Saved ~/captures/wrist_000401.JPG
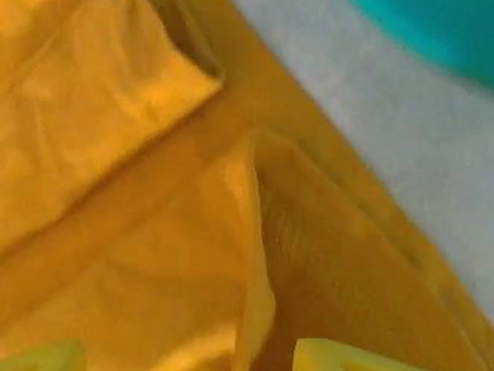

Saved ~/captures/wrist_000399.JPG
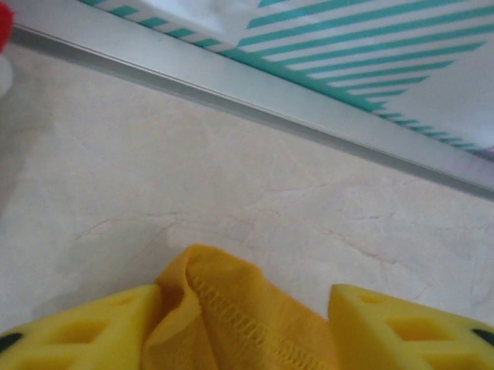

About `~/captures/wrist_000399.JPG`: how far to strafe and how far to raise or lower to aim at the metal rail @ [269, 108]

Right by 0.012 m / up by 0.042 m.

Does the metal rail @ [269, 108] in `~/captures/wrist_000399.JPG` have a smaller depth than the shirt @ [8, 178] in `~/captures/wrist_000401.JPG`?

Yes.

